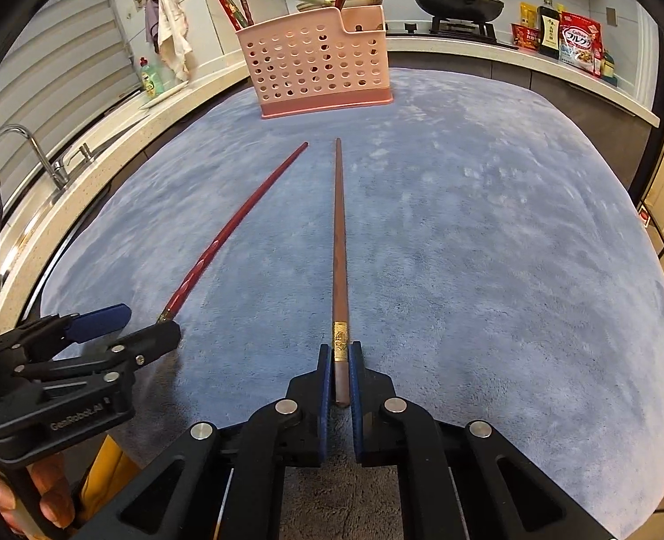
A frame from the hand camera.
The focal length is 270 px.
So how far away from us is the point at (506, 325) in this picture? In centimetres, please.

It's 11.7 cm away.

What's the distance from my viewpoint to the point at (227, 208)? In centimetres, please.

About 21.6 cm.

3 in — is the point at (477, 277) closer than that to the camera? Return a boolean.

false

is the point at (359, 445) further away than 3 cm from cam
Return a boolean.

true

